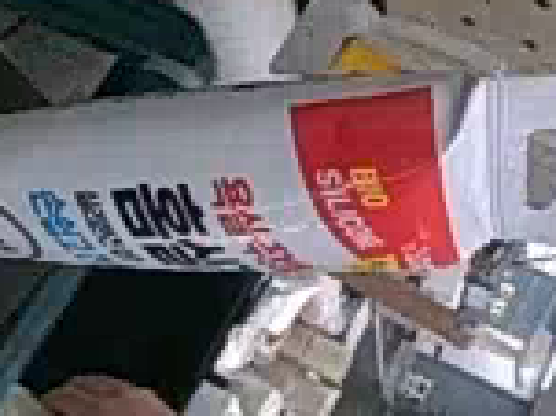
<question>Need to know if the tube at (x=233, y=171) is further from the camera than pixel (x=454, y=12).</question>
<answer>nope</answer>
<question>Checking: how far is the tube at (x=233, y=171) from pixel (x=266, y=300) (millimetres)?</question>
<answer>1276 mm</answer>
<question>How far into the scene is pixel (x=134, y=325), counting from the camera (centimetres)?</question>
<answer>128.8 cm</answer>
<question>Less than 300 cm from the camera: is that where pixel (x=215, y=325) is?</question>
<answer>yep</answer>
